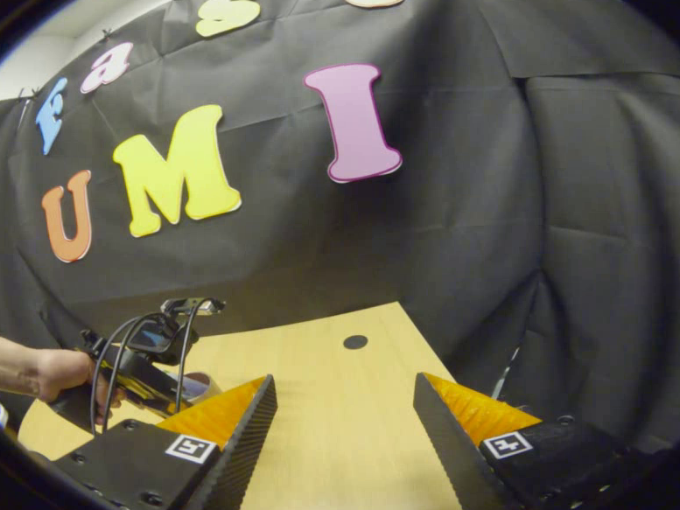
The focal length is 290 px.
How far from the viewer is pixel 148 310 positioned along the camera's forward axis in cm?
65.1

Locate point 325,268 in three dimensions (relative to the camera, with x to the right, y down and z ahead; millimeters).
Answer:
(-33, 32, 650)

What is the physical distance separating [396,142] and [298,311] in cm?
49.7

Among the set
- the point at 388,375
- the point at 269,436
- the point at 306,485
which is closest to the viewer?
the point at 306,485

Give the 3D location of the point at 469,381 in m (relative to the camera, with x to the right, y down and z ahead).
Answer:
(0.431, 0.466, 0.795)

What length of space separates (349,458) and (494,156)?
0.723m

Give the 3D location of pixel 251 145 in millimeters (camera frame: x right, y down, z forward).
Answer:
(-189, -271, 564)

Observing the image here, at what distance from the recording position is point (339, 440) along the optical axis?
0.324m

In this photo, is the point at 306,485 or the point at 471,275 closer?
the point at 306,485

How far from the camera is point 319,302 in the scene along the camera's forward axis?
678 millimetres

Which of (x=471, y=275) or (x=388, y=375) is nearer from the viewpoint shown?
(x=388, y=375)

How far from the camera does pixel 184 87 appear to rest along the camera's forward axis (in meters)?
0.516

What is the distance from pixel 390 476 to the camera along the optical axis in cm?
24.5

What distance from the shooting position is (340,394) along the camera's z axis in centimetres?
42.8

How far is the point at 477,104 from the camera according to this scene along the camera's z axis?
1.747 ft

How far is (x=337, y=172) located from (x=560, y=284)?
63.3 cm

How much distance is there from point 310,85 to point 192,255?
51.3 centimetres

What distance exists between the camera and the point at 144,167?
562mm

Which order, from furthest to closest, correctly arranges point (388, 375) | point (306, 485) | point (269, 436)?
point (388, 375) → point (269, 436) → point (306, 485)

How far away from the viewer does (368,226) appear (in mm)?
624

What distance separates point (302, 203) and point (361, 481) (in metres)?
0.574

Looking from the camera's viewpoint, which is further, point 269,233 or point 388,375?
point 269,233

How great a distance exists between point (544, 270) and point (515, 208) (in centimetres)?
21.1
